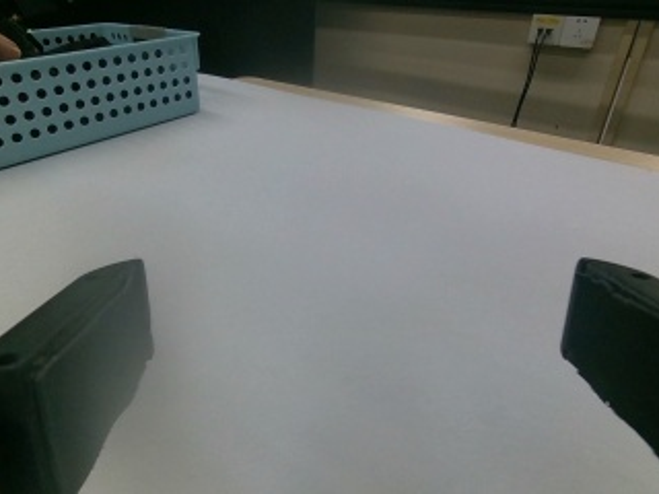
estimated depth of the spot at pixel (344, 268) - 255mm.
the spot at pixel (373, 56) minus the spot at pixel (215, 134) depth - 1195mm.
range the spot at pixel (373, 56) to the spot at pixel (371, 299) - 1588mm.
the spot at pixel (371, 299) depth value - 234mm.
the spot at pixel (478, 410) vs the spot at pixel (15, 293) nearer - The spot at pixel (478, 410).
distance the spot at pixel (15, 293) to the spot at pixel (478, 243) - 267mm.
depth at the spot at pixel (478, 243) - 277mm.
